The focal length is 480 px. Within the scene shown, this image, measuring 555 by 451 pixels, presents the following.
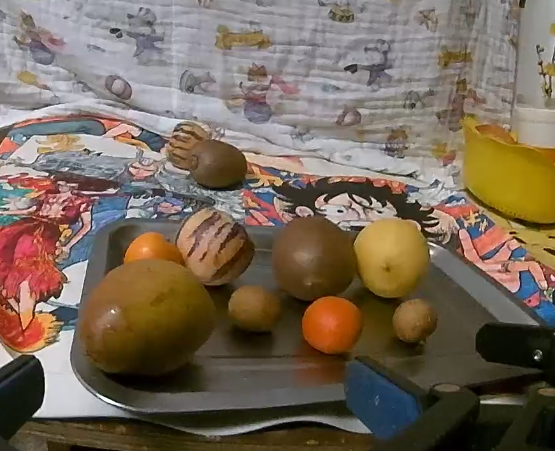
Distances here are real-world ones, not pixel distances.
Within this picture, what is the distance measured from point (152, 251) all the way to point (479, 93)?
59.7 centimetres

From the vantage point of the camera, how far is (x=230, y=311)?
0.255m

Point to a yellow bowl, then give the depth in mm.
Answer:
(521, 179), 540 mm

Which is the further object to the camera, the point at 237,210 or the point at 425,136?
the point at 425,136

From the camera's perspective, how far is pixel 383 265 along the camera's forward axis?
304mm

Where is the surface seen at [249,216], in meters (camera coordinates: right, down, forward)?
(-0.025, -0.008, 0.425)

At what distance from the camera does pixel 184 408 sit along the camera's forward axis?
175 millimetres

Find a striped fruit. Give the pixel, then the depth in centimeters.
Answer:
(187, 141), 49.1 centimeters

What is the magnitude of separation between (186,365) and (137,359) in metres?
0.047

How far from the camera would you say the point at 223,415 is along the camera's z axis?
0.656ft

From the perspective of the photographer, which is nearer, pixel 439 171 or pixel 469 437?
pixel 469 437

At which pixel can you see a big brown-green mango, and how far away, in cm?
(148,316), 18.1 cm

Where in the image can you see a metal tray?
[280,376]

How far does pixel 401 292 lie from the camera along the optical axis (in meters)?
0.312

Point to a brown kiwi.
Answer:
(313, 257)

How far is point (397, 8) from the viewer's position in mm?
582

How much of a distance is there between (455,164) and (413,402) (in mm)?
660

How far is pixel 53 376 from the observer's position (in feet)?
0.644

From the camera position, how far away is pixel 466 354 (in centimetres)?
27.6

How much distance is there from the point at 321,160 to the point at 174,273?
1.530ft

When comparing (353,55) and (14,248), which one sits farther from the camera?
(353,55)

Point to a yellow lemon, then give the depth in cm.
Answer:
[392, 258], 30.4 cm

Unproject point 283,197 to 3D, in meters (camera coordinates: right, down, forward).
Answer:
(0.007, -0.029, 0.491)
